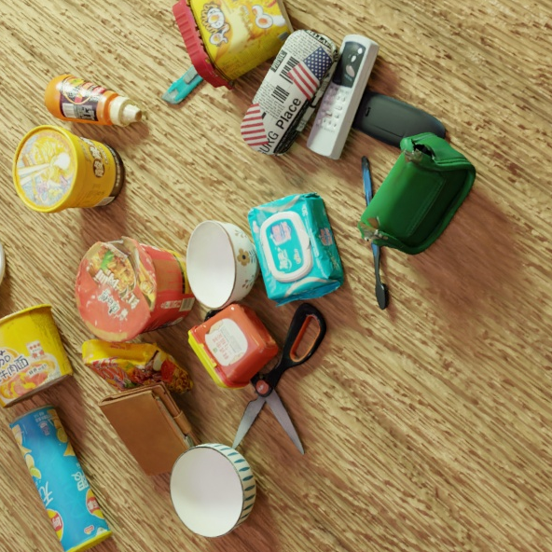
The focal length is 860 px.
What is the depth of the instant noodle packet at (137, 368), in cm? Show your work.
Opposite edges: (83, 362), (187, 371)
Real size: about 14.1 cm
Size in the image = sqrt((187 - 83)^2 + (371 - 362)^2) = 104 px
Distance = focal length * real size / size in the image = 860 * 14.1 / 104 = 116.6 cm
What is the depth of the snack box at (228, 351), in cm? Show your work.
Opposite edges: (206, 319), (249, 383)
Real size: about 9.6 cm
Size in the image = sqrt((249 - 206)^2 + (383 - 319)^2) = 77 px
Distance = focal length * real size / size in the image = 860 * 9.6 / 77 = 107.2 cm
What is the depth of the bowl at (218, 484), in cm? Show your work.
Opposite edges: (213, 443), (213, 537)
Real size: about 12.2 cm
Size in the image = 537 - 443 = 94 px
Distance = focal length * real size / size in the image = 860 * 12.2 / 94 = 111.6 cm
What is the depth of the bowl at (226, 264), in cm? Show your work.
Opposite edges: (215, 220), (215, 309)
Real size: about 11.4 cm
Size in the image = 309 - 220 = 89 px
Distance = focal length * real size / size in the image = 860 * 11.4 / 89 = 110.2 cm
